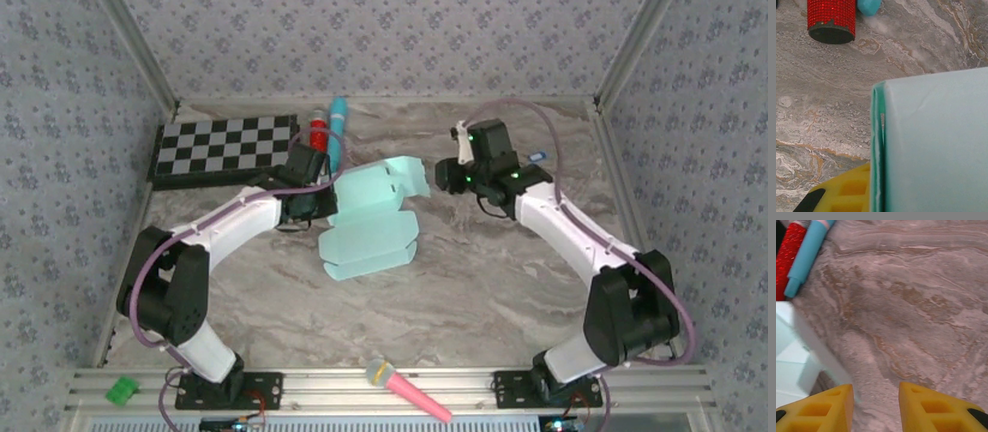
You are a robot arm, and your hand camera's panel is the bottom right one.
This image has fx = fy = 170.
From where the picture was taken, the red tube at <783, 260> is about 33.5 centimetres away.
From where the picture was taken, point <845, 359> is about 28.1 centimetres away.
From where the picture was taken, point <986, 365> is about 23.6 centimetres away.
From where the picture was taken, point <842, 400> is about 7.1 centimetres away.
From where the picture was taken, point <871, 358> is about 27.2 centimetres away.
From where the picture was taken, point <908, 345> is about 26.6 centimetres away.
